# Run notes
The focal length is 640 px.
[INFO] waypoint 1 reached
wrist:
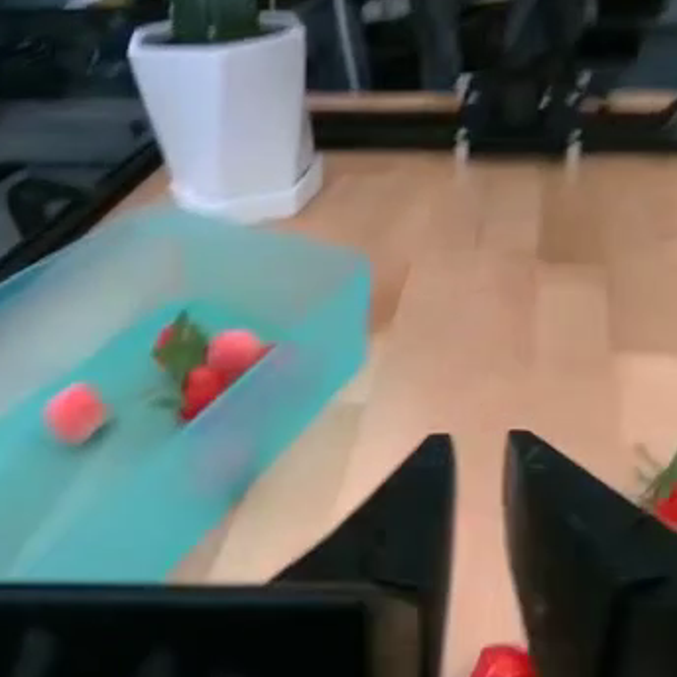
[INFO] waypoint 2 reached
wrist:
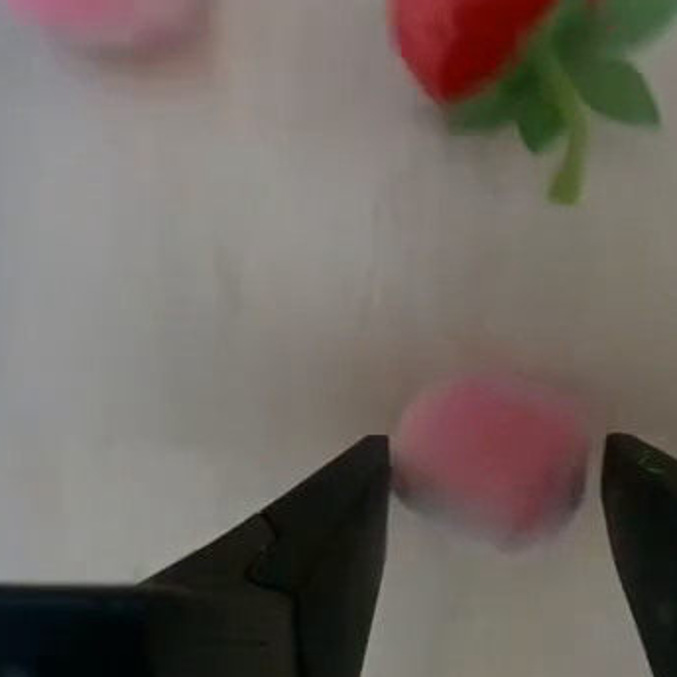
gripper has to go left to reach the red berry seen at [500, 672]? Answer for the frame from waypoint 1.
no

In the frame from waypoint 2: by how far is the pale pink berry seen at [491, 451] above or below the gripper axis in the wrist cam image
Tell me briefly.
Shift 0.3 cm up to line up.

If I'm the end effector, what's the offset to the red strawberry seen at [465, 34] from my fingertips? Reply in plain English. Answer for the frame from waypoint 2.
To get to the red strawberry seen at [465, 34]: 0.4 cm left, 6.7 cm up and 0.0 cm back.

